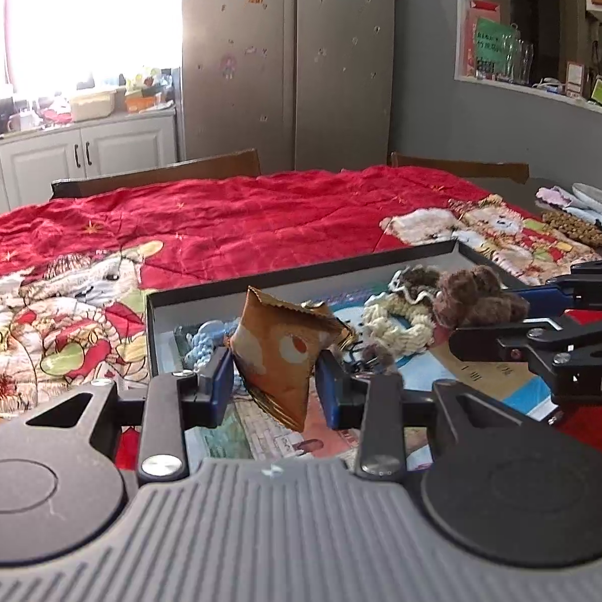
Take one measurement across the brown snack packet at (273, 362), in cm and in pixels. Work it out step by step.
Actual size ≈ 4.2 cm
Edges: (254, 398), (304, 306)
Size in the image = √((304 − 254)² + (398 − 306)²) = 105 px
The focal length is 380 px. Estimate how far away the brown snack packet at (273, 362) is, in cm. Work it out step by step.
Depth = focal length × actual size / size in the image = 380 × 4.2 / 105 = 15.2 cm
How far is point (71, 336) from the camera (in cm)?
28.4
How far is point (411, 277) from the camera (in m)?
0.34
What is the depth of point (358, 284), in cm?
34.1
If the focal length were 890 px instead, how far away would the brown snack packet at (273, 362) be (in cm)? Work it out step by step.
Depth = focal length × actual size / size in the image = 890 × 4.2 / 105 = 35.6 cm
